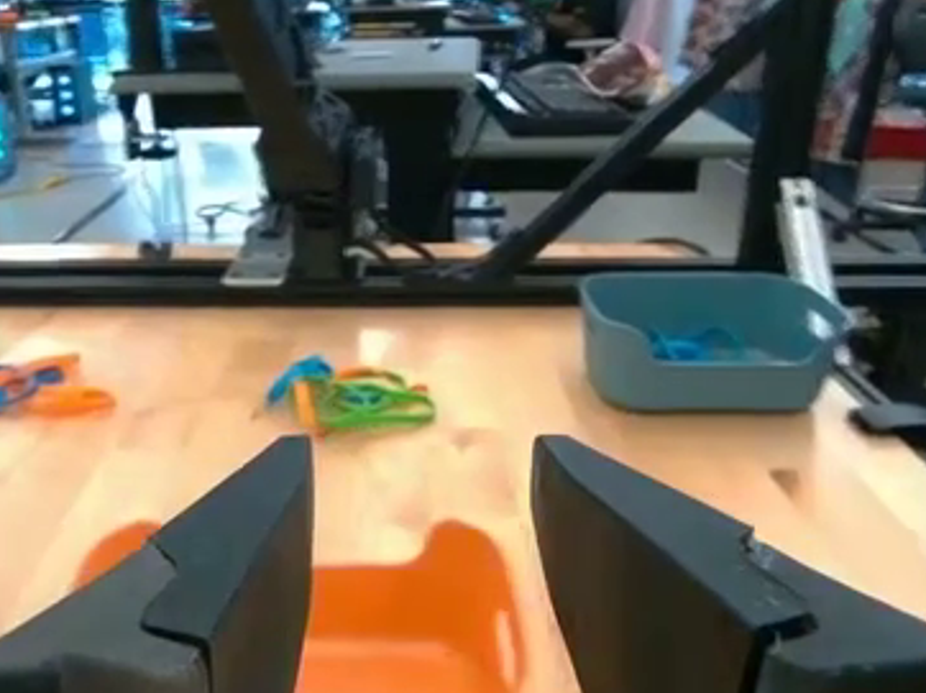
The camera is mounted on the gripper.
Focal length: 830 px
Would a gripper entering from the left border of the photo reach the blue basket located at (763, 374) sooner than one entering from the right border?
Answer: No
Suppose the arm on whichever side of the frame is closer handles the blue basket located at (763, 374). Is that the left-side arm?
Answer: No
